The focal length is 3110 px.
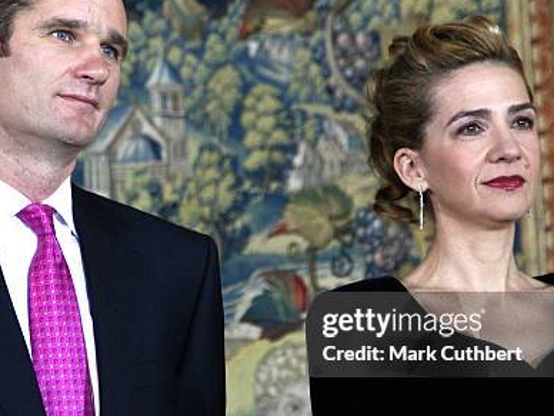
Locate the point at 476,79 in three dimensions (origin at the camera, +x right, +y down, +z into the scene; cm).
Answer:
(35, -23, 546)

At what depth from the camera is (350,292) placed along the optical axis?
18.2 feet

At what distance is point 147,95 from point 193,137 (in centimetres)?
17

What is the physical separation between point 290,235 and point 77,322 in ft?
11.3

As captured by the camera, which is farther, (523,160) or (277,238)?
(277,238)

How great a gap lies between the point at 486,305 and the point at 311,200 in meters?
2.90

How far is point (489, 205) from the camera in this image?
5.33 meters

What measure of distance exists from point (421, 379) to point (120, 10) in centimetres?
79

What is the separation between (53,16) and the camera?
5.00m

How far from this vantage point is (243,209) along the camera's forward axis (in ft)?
27.2

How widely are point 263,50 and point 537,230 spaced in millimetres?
879

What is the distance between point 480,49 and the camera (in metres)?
5.53

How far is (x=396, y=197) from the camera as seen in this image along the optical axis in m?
5.70

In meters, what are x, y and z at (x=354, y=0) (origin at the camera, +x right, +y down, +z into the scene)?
(0.21, -0.56, 8.41)

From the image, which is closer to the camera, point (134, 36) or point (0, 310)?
point (0, 310)

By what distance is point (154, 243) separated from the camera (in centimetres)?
525

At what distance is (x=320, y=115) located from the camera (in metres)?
8.36

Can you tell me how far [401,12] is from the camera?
841 centimetres

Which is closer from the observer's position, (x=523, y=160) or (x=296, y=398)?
(x=523, y=160)

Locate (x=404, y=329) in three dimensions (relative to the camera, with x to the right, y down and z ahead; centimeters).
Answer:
(22, 21, 536)

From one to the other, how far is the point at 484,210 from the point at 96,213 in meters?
0.67
